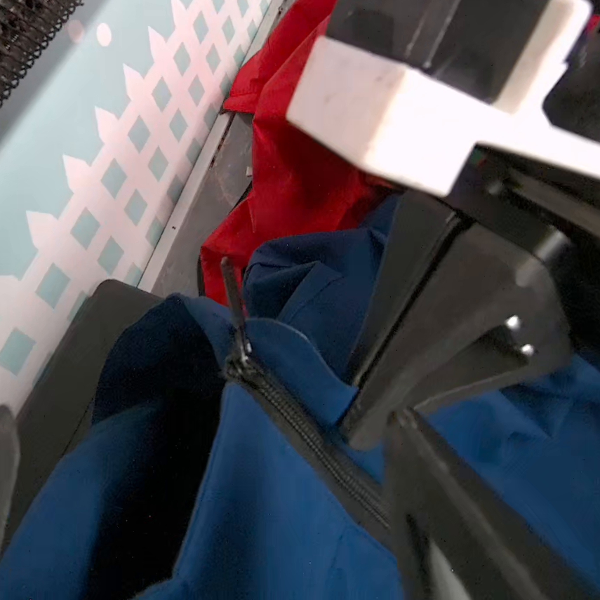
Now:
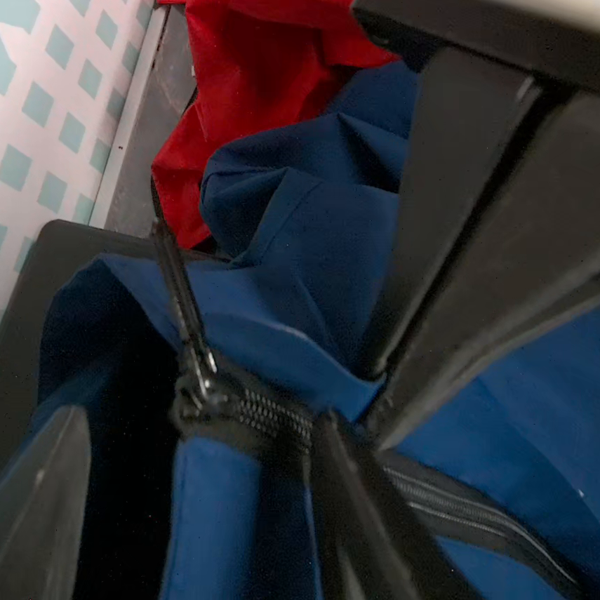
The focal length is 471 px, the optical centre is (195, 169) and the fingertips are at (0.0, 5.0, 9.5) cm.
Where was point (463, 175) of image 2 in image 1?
[414, 263]
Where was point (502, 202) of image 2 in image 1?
[432, 281]
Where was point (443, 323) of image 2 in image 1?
[395, 354]
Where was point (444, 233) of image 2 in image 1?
[401, 297]
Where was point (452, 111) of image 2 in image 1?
[410, 224]
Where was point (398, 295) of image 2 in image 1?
[372, 333]
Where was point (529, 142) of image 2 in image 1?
[449, 248]
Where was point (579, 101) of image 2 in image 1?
[474, 228]
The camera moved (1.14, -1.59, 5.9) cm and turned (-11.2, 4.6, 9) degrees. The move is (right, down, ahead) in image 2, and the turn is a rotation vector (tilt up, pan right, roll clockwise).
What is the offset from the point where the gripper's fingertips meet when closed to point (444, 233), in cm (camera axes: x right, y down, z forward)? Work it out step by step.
Match in image 1: (401, 297)
Lens distortion: small, but non-square pixels can throw off triangulation
Depth ≈ 9.1 cm
Right of the camera = (x − centre x) × depth / focal length = (444 − 195) × 9.1 / 471 = 4.8 cm
Down from the camera = (y − centre y) × depth / focal length = (233 − 169) × 9.1 / 471 = 1.2 cm
Offset = (right, down, depth) − fingertips = (4.8, 1.2, 9.1) − (0.0, 5.0, 9.5) = (4.8, -3.8, -0.4) cm
Between the fingers? no
